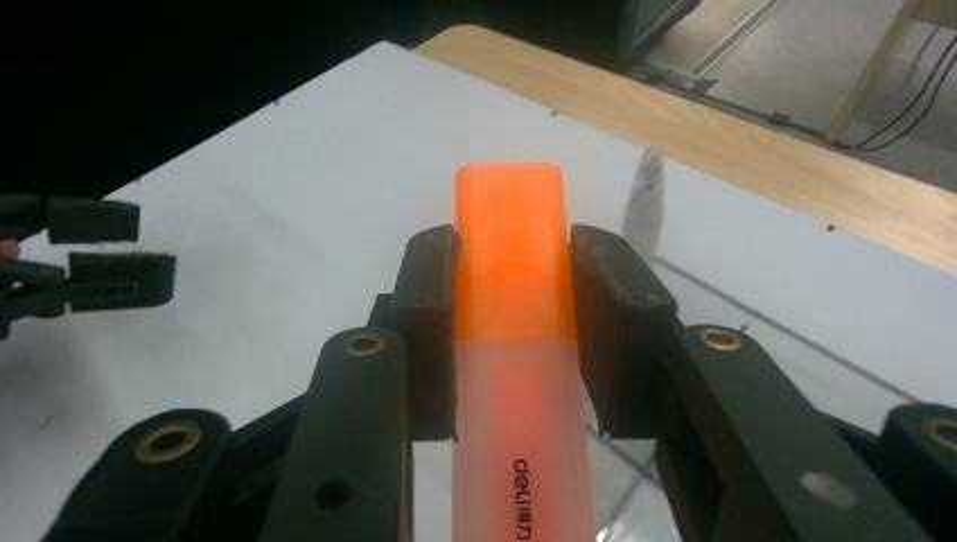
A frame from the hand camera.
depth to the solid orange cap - 87 mm
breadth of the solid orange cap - 19 mm
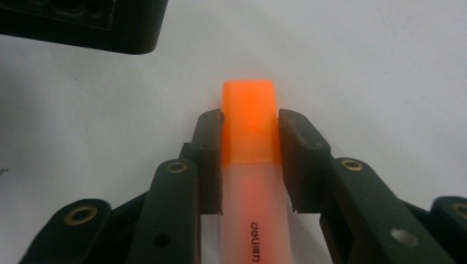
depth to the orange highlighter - 72 mm
